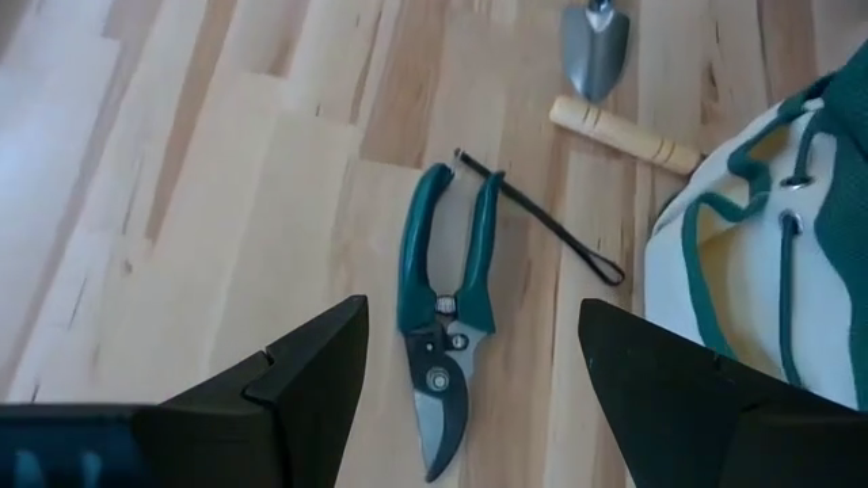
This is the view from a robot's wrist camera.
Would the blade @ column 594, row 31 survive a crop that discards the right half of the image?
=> No.
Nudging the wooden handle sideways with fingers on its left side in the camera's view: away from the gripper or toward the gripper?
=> Away from the gripper.
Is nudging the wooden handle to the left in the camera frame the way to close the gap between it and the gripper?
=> Yes.
